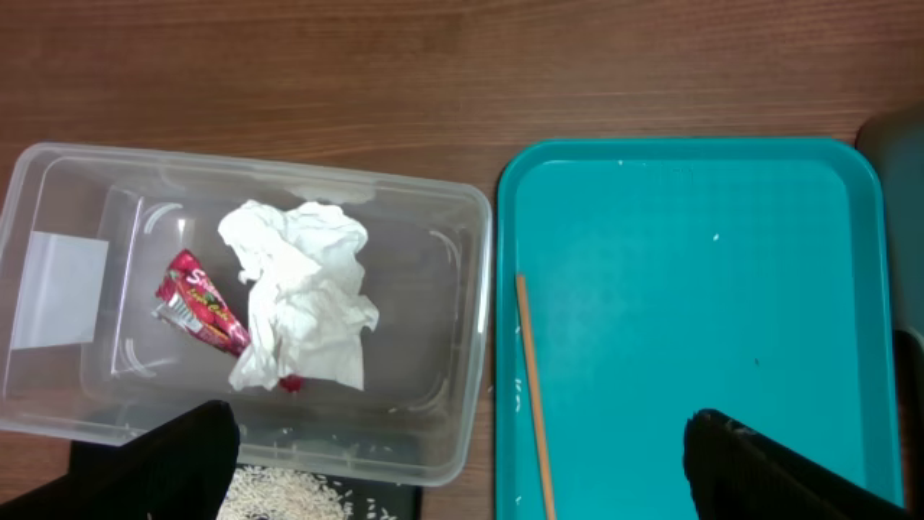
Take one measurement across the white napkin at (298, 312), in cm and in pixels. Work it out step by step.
True size: about 12.7 cm
Endpoints: (298, 207), (298, 376)
Size in pixels = 376 - 207 = 169 px
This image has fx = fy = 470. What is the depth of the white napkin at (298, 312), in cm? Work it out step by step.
Distance = focal length * true size / size in pixels = 470 * 12.7 / 169 = 35.3 cm
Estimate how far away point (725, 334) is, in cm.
37.6
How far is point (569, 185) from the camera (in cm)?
39.2
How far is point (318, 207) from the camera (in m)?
0.363
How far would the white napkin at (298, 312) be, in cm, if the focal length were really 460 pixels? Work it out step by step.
Distance = focal length * true size / size in pixels = 460 * 12.7 / 169 = 34.6 cm
